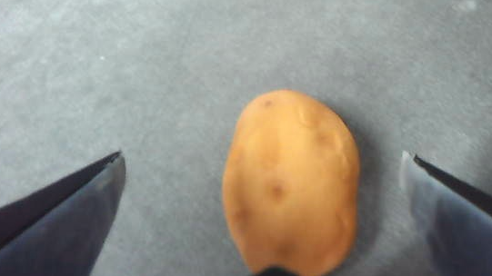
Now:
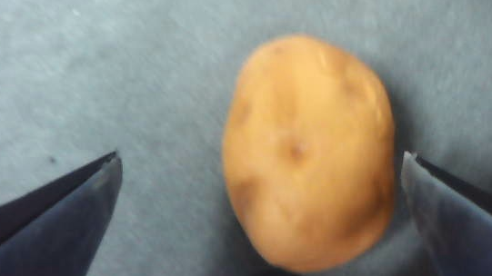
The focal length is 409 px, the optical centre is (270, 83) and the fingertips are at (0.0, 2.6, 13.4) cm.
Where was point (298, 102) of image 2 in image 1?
[281, 149]
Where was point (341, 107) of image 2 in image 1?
[314, 154]
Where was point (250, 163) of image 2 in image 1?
[242, 198]
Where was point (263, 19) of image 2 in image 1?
[260, 66]
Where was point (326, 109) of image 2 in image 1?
[302, 156]
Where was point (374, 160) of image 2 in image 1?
[338, 197]
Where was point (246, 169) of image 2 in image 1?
[239, 202]
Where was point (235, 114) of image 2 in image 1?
[233, 156]
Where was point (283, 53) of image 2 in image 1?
[271, 106]
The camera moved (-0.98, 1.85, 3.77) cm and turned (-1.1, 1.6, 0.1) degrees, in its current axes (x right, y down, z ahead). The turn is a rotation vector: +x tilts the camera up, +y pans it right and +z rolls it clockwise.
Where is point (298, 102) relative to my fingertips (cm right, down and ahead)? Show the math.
In image 1: (281, 149)
Lens distortion: small
With the camera's turn undone = (281, 149) rotated by (1.1, -1.6, -0.1) degrees = (270, 141)
Shift in y = 141 - 102 = 39 px
Pixels from centre = 141 - 83 = 58 px
Depth = (focal length * move down - pixels from centre * move ahead) / shift = (409 * 1.85 - 58 * 3.77) / 39 = (756.65 - 218.66) / 39 = 537.99 / 39 = 13.8 cm
Right of the camera = (x - centre x) * depth / focal length = (298 - 270) * 13.8 / 409 = 0.9 cm
Down from the camera = (y - centre y) * depth / focal length = (102 - 83) * 13.8 / 409 = 0.6 cm
Offset = (right, down, depth) - fingertips = (0.9, 0.6, 13.8) - (0.0, 2.6, 13.4) = (0.9, -2.0, 0.4) cm
Is that point where the fingertips would close? maybe
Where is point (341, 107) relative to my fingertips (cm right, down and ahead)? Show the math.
In image 1: (314, 154)
Lens distortion: small
With the camera's turn undone = (314, 154) rotated by (1.1, -1.6, -0.1) degrees = (302, 146)
Shift in x = 302 - 341 = -39 px
Pixels from centre = 302 - 270 = 32 px
Depth = (focal length * move right - pixels from centre * move ahead) / shift = (409 * (-0.98) - 32 * 3.77) / (-39) = (-400.82 - 120.64) / (-39) = -521.46 / (-39) = 13.4 cm
Right of the camera = (x - centre x) * depth / focal length = (341 - 270) * 13.4 / 409 = 2.3 cm
Down from the camera = (y - centre y) * depth / focal length = (107 - 83) * 13.4 / 409 = 0.8 cm
Offset = (right, down, depth) - fingertips = (2.3, 0.8, 13.4) - (0.0, 2.6, 13.4) = (2.3, -1.8, 0.0) cm
Is that point where the fingertips would close? maybe
